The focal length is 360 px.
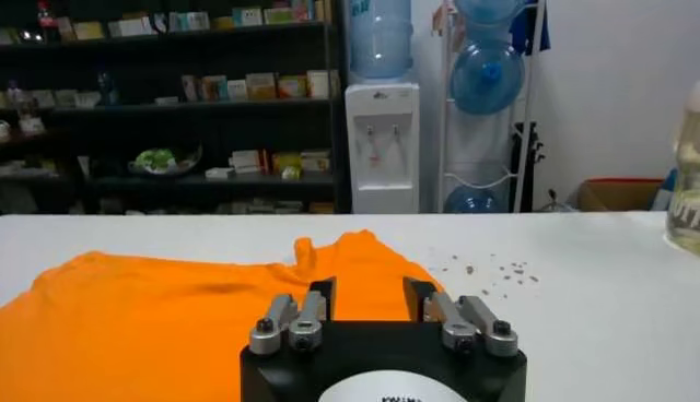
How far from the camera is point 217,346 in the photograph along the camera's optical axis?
1.114 ft

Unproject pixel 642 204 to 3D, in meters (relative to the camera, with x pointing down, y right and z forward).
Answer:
(0.001, 1.365, 1.697)

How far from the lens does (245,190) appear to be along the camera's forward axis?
201.2cm

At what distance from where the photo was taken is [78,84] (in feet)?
6.591

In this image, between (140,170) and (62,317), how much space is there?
5.529 ft

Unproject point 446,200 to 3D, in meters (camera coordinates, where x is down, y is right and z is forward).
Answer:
(-0.020, 0.440, 1.719)

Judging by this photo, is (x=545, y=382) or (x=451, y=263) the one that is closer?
(x=545, y=382)

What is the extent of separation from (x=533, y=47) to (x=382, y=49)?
0.548m

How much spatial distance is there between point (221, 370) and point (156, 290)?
0.172 meters

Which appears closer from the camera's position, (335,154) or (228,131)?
(335,154)

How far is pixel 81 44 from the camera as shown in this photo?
1.708m

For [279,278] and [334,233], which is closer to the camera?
[279,278]

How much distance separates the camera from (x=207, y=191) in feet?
6.695

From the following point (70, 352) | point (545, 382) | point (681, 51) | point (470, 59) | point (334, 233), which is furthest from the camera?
point (681, 51)

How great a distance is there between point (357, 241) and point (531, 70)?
1169 mm

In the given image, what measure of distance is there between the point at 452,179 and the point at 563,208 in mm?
512

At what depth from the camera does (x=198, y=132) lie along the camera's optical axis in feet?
6.536

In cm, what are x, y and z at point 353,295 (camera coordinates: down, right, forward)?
(9.9, 0.0, 39.3)

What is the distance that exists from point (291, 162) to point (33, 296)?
144.8 cm

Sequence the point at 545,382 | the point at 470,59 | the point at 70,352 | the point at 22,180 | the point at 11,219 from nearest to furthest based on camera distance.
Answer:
the point at 545,382, the point at 70,352, the point at 11,219, the point at 470,59, the point at 22,180

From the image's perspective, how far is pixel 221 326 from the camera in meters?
0.364

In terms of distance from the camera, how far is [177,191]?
2076 mm

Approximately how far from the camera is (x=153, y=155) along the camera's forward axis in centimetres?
181.3
